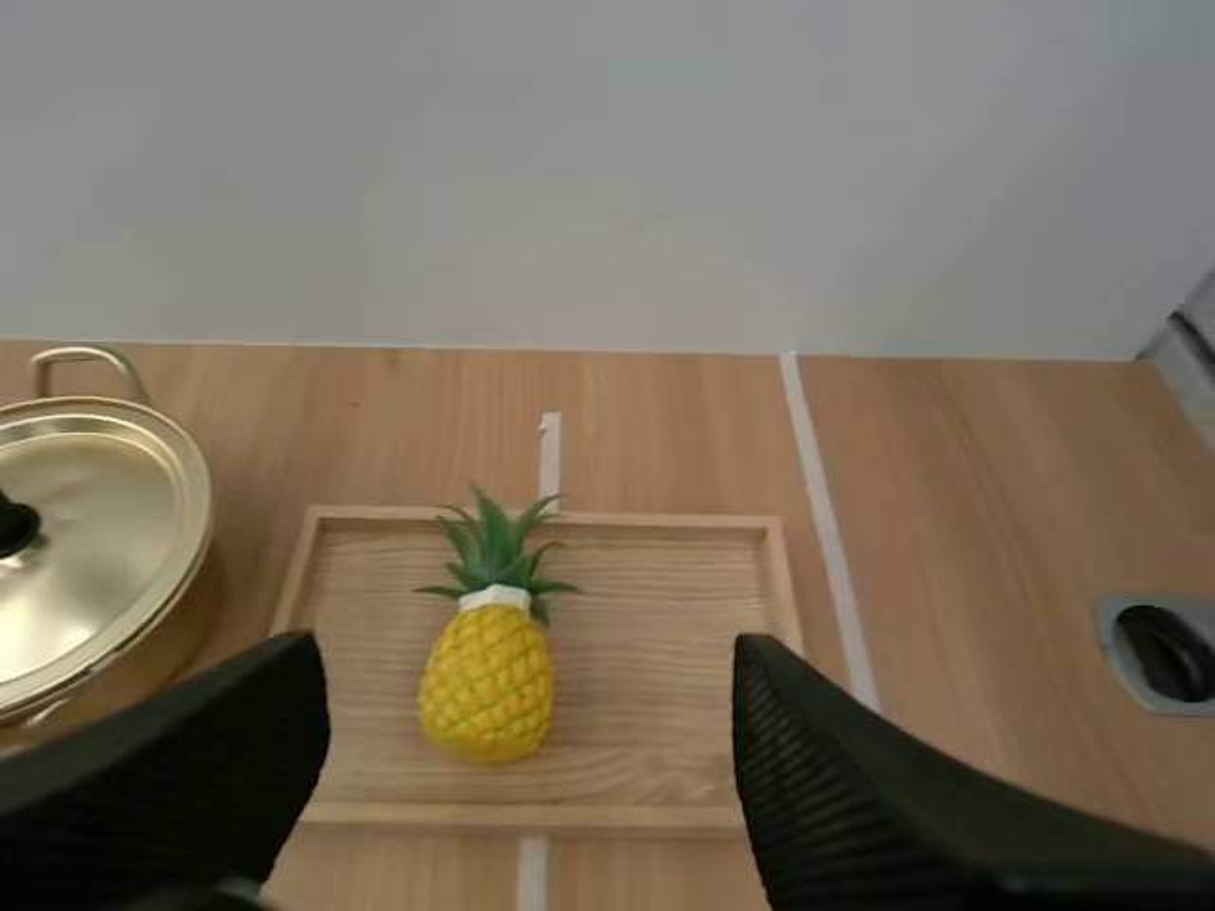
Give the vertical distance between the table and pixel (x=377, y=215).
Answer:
104 millimetres.
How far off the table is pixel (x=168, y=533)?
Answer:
69 millimetres.
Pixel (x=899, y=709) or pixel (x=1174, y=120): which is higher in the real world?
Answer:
Pixel (x=1174, y=120).
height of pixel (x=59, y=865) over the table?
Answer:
289 millimetres.
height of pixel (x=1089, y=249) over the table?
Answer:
90 millimetres.
